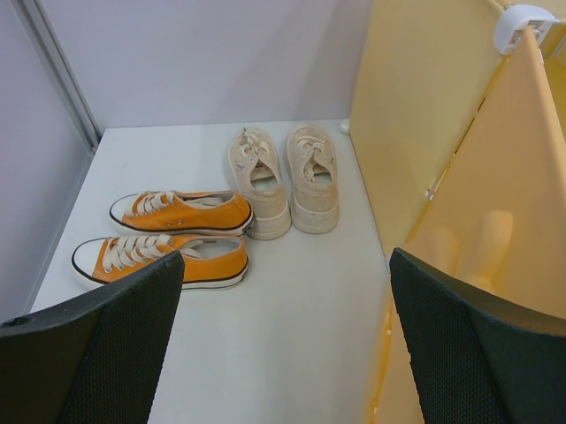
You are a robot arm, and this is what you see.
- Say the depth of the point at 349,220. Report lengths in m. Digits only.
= 0.589
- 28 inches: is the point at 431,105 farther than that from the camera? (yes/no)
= No.
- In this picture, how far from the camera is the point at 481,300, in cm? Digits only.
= 8.9
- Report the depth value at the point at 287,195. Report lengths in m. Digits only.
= 0.580
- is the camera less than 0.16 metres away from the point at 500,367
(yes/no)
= Yes.
